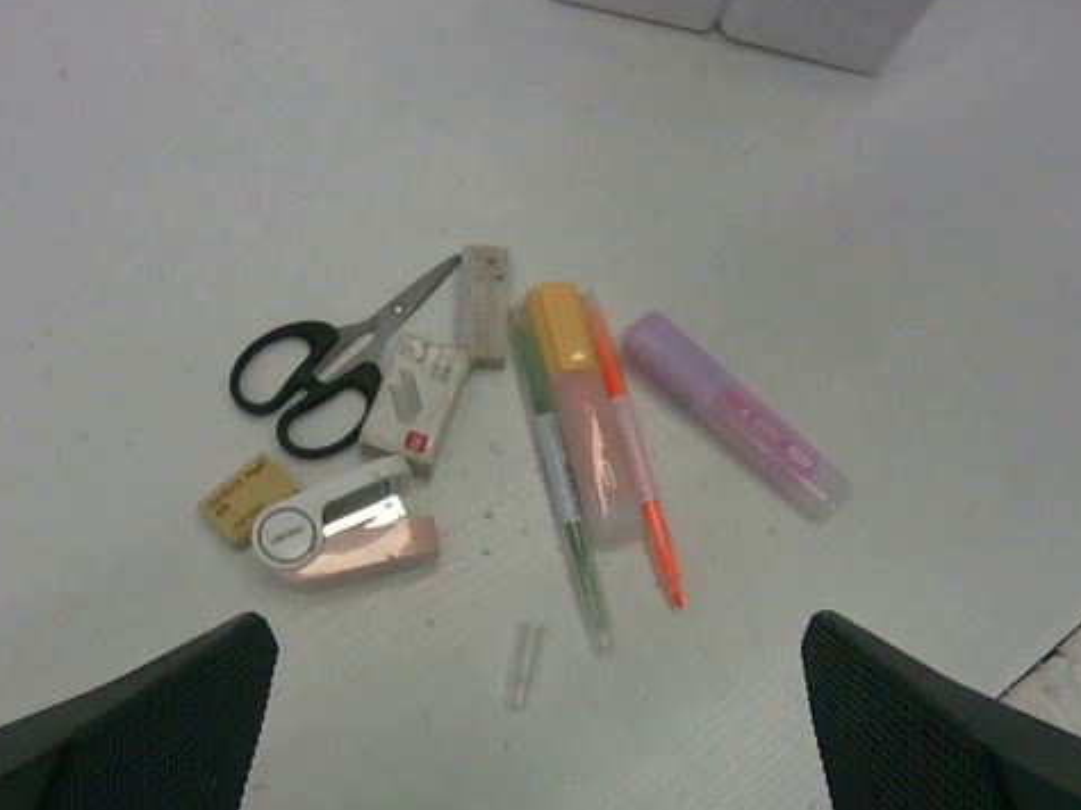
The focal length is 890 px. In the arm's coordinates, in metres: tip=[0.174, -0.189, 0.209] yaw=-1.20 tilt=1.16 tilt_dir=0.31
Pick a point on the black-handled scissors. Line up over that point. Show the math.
Black-handled scissors: pixel (326, 342)
Going straight down, the gripper lands at: (471, 750)
Offset right in the picture ≈ -0.067 m
Offset up in the picture ≈ 0.164 m
Picture right, in the arm's axes = (cos(yaw), sin(yaw)) = (cos(-1.20), sin(-1.20)) = (0.362, -0.932)
Picture up, in the arm's axes = (-sin(yaw), cos(yaw)) = (0.932, 0.362)
Move = offset right * picture right + offset up * picture up = -0.067 * (0.362, -0.932) + 0.164 * (0.932, 0.362) = (0.129, 0.122) m
Target = tip + move = (0.174, -0.189) + (0.129, 0.122) = (0.303, -0.067) m
Length of the move = sqrt(0.129^2 + 0.122^2) = 0.178 m
Lined up before moving (within 0.02 m)? 0.178 >= 0.02, so no
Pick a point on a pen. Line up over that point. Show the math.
Pen: pixel (545, 426)
Going straight down, the gripper lands at: (471, 750)
Offset right in the picture ≈ 0.025 m
Offset up in the picture ≈ 0.132 m
Picture right, in the arm's axes = (cos(yaw), sin(yaw)) = (cos(-1.20), sin(-1.20)) = (0.362, -0.932)
Picture up, in the arm's axes = (-sin(yaw), cos(yaw)) = (0.932, 0.362)
Move = offset right * picture right + offset up * picture up = 0.025 * (0.362, -0.932) + 0.132 * (0.932, 0.362) = (0.132, 0.024) m
Target = tip + move = (0.174, -0.189) + (0.132, 0.024) = (0.306, -0.165) m
Length of the move = sqrt(0.132^2 + 0.024^2) = 0.134 m
Lined up before moving (within 0.02 m)? 0.134 >= 0.02, so no
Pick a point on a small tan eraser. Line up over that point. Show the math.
Small tan eraser: pixel (260, 483)
Going straight down, the gripper lands at: (471, 750)
Offset right in the picture ≈ -0.085 m
Offset up in the picture ≈ 0.098 m
Picture right, in the arm's axes = (cos(yaw), sin(yaw)) = (cos(-1.20), sin(-1.20)) = (0.362, -0.932)
Picture up, in the arm's axes = (-sin(yaw), cos(yaw)) = (0.932, 0.362)
Move = offset right * picture right + offset up * picture up = -0.085 * (0.362, -0.932) + 0.098 * (0.932, 0.362) = (0.061, 0.115) m
Target = tip + move = (0.174, -0.189) + (0.061, 0.115) = (0.235, -0.074) m
Length of the move = sqrt(0.061^2 + 0.115^2) = 0.130 m
Lined up before moving (within 0.02 m)? 0.130 >= 0.02, so no
